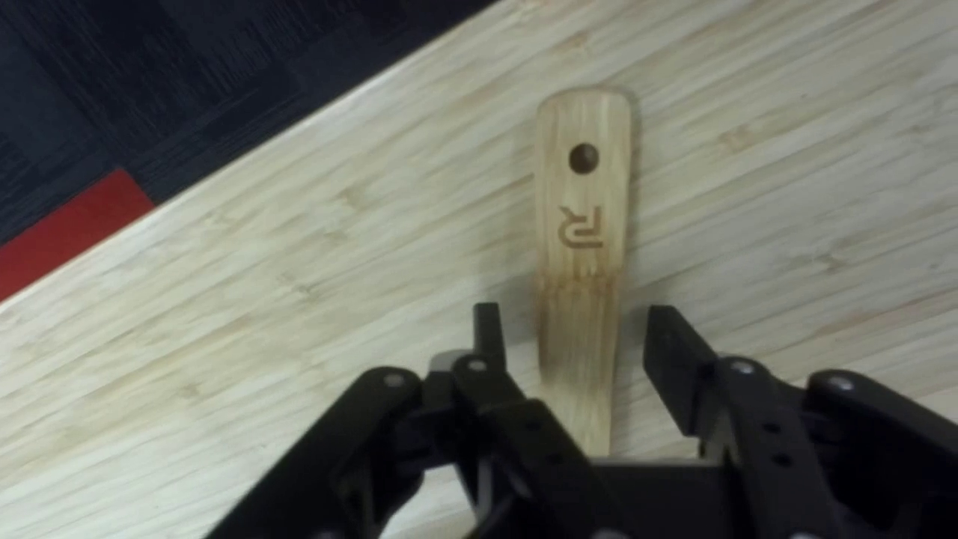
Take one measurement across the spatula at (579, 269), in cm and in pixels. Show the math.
True span ≈ 2.4 cm
Edges: (536, 268), (623, 271)
Span in the image = sqrt((623 - 536)^2 + (271 - 268)^2) = 87 px
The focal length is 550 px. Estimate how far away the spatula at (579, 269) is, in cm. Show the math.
Depth = focal length * true span / span in the image = 550 * 2.4 / 87 = 15.2 cm
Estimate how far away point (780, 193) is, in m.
0.158
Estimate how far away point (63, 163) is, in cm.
101.2
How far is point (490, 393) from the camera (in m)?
0.114
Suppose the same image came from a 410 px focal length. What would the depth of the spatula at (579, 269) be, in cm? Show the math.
Depth = focal length * true span / span in the image = 410 * 2.4 / 87 = 11.3 cm
